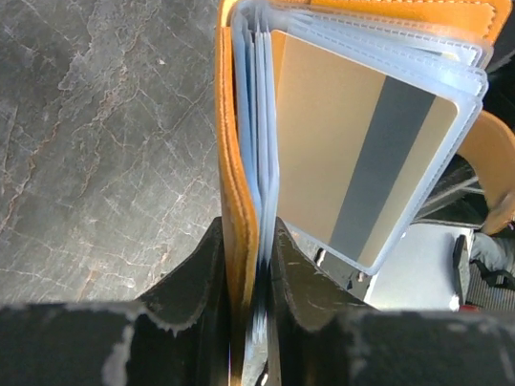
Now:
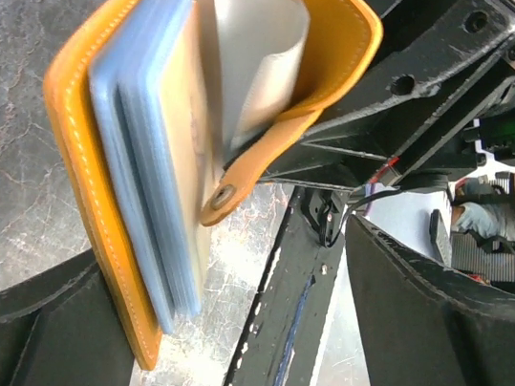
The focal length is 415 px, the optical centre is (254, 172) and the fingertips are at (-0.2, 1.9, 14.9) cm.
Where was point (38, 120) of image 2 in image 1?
[145, 87]
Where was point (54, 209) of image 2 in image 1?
[146, 177]
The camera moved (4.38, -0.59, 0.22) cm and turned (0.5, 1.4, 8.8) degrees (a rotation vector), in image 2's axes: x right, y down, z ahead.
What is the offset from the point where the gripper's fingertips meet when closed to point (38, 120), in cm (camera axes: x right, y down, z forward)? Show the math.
Same point in image 1: (145, 87)
Lens distortion: small
With the camera's turn undone = (145, 87) rotated by (-0.5, -1.4, -8.8) degrees = (123, 109)
Shift in x = 123 - 38 = 85 px
Pixels from centre = 123 - 254 = -131 px
Depth = (focal length · move right - pixels from centre · move ahead) / shift = (415 · 4.38 - (-131) · 0.22) / 85 = (1817.7 - (-28.82)) / 85 = 1846.52 / 85 = 21.7 cm
Right of the camera = (x - centre x) · depth / focal length = (38 - 254) · 21.7 / 415 = -11.3 cm
Down from the camera = (y - centre y) · depth / focal length = (120 - 172) · 21.7 / 415 = -2.7 cm
Offset = (right, down, depth) - fingertips = (-11.3, -2.7, 21.7) - (-0.2, 1.9, 14.9) = (-11.1, -4.6, 6.8) cm
Between the fingers? no
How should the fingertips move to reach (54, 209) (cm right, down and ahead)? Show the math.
Same point in image 1: (146, 177)
Lens distortion: small
With the camera's turn undone = (146, 177) rotated by (-0.5, -1.4, -8.8) degrees = (137, 198)
Shift in x = 137 - 54 = 83 px
Pixels from centre = 137 - 254 = -117 px
Depth = (focal length · move right - pixels from centre · move ahead) / shift = (415 · 4.38 - (-117) · 0.22) / 83 = (1817.7 - (-25.74)) / 83 = 1843.44 / 83 = 22.2 cm
Right of the camera = (x - centre x) · depth / focal length = (54 - 254) · 22.2 / 415 = -10.7 cm
Down from the camera = (y - centre y) · depth / focal length = (209 - 172) · 22.2 / 415 = 2.0 cm
Offset = (right, down, depth) - fingertips = (-10.7, 2.0, 22.2) - (-0.2, 1.9, 14.9) = (-10.5, 0.1, 7.3) cm
Between the fingers? no
